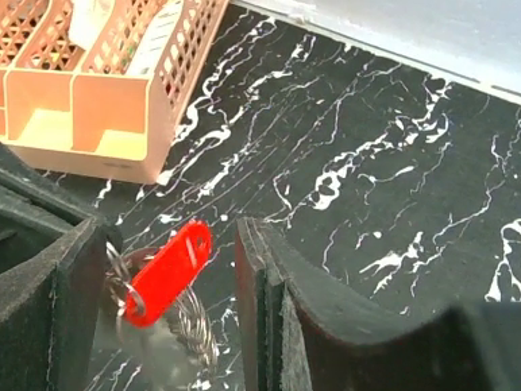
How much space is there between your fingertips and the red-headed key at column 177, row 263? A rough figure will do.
0.04 metres

